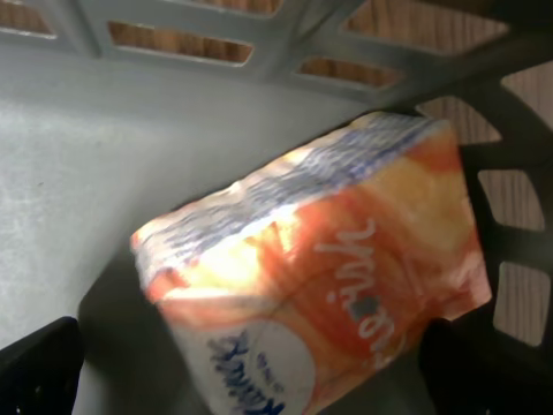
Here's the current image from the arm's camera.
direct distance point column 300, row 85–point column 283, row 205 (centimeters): 3.7
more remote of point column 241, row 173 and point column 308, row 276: point column 241, row 173
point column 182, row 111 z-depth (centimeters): 9.4
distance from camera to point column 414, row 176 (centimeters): 8.6
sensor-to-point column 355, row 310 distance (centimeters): 8.3
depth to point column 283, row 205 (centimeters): 8.0
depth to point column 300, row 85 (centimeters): 9.9
